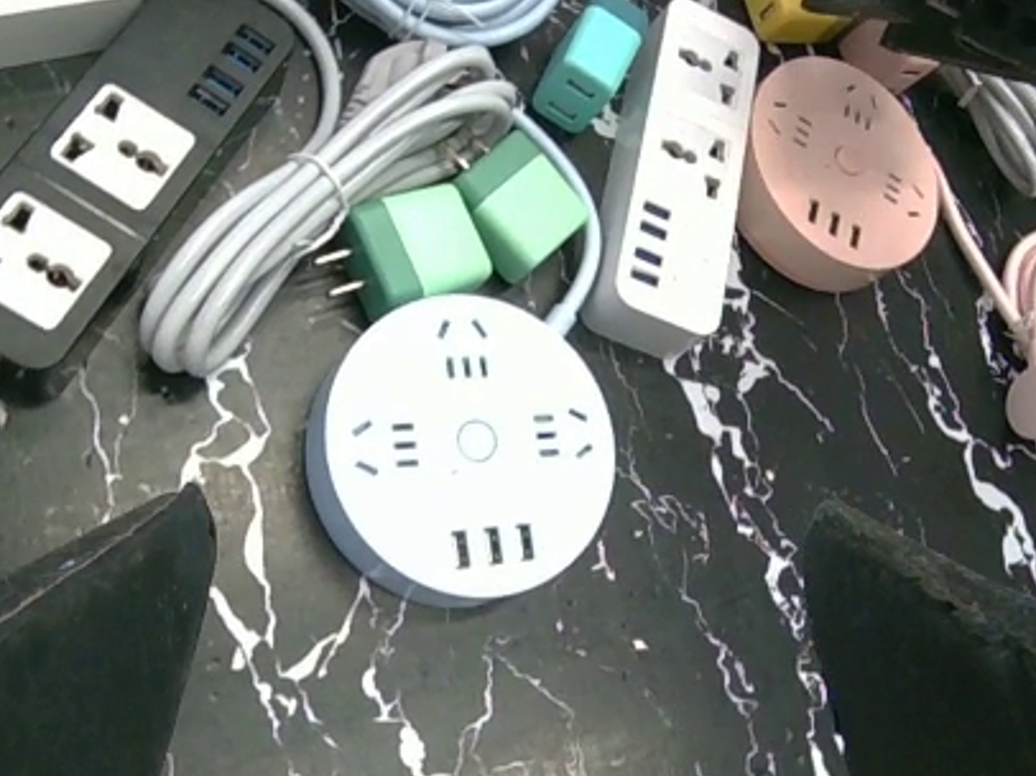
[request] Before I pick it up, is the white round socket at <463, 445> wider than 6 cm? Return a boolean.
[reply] true
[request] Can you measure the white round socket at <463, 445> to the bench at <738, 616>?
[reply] Around 0.143 m, point to point.
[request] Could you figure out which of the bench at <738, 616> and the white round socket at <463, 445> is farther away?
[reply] My answer is the bench.
